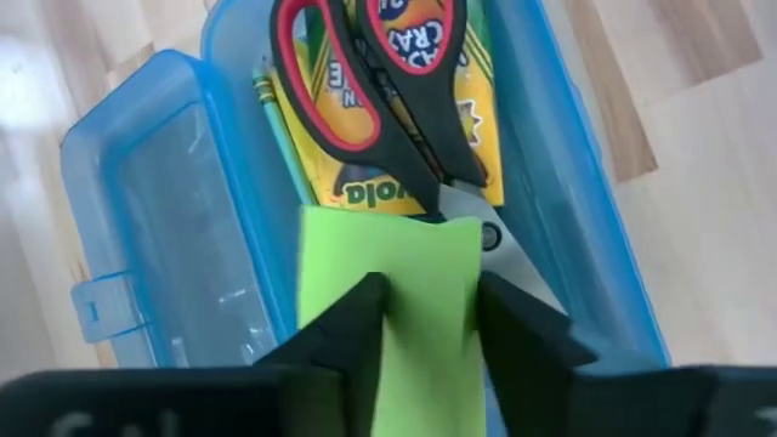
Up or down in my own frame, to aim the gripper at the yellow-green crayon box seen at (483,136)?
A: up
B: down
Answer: A: up
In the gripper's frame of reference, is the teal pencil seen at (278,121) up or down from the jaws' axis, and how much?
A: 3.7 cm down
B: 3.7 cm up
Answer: B: 3.7 cm up
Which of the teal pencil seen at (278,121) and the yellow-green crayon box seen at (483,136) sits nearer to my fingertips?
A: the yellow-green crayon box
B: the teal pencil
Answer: A: the yellow-green crayon box
